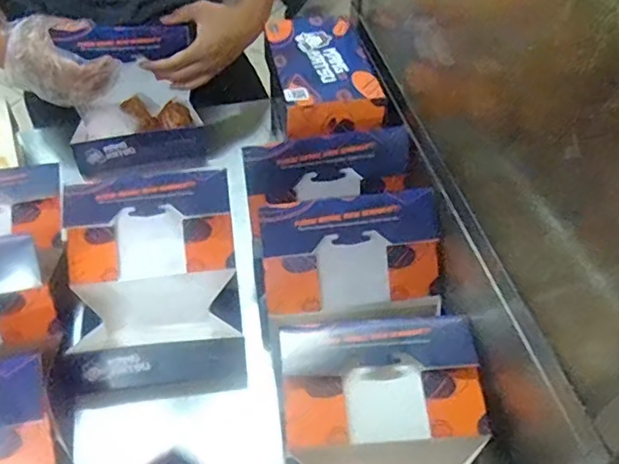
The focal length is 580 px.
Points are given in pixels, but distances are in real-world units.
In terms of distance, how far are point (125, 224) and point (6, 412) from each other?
220mm

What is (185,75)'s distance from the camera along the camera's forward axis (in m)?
0.780

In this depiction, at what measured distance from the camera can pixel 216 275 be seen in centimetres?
61.9

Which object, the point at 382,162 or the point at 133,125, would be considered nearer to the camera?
the point at 382,162

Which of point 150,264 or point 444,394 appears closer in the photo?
point 444,394

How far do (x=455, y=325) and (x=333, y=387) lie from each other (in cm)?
13.4

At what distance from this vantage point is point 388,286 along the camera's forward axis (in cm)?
59.6

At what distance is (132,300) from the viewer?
23.84 inches

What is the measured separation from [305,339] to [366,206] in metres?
0.147

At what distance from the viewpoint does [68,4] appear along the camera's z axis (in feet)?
2.651

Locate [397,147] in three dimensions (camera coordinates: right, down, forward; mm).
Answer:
(95, -91, 638)

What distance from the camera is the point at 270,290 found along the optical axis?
1.902ft

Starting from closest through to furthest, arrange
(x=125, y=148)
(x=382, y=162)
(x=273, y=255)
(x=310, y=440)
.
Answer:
1. (x=310, y=440)
2. (x=273, y=255)
3. (x=382, y=162)
4. (x=125, y=148)

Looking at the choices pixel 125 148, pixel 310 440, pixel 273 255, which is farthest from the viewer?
pixel 125 148

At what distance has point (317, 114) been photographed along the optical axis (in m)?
0.642

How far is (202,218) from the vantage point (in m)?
0.616

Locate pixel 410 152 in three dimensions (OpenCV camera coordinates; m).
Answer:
(0.109, -0.086, 0.641)

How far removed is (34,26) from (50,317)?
39.4cm

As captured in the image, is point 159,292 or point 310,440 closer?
point 310,440

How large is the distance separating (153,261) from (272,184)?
0.494ft

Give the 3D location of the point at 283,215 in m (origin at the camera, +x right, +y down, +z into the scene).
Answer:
(-0.026, -0.016, 0.573)

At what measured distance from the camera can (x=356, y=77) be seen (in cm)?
66.0

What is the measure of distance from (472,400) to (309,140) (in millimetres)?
295
